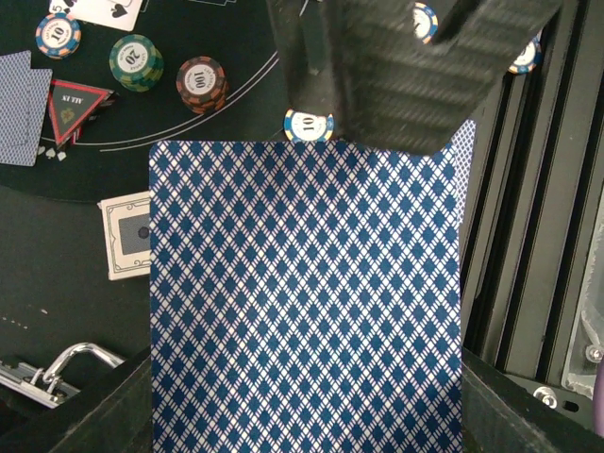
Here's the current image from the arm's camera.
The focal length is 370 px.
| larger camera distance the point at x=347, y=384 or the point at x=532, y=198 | The point at x=532, y=198 |
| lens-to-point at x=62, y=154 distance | 12.5 inches |
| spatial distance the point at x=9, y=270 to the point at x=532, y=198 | 17.1 inches |
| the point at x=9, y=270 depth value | 12.3 inches |
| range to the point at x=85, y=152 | 12.5 inches |
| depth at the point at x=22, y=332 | 12.1 inches |
